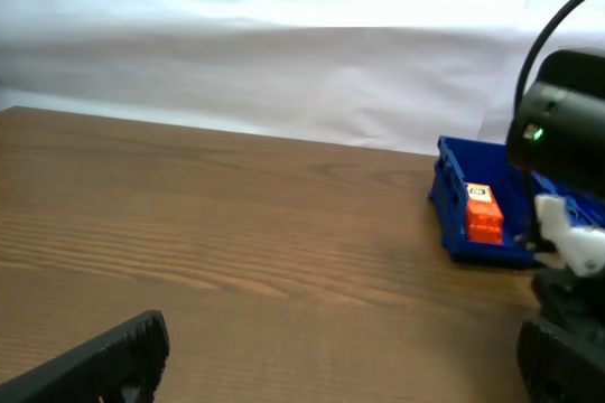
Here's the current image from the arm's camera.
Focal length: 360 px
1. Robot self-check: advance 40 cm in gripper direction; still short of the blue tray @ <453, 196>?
No
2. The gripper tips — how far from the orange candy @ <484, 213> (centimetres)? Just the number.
34.1
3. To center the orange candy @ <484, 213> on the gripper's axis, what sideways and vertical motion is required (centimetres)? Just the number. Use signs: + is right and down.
[14.4, 11.3]
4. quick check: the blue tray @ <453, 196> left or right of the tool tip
right
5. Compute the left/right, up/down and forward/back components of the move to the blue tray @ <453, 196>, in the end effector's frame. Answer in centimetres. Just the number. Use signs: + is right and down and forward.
[11.3, 10.2, 30.4]
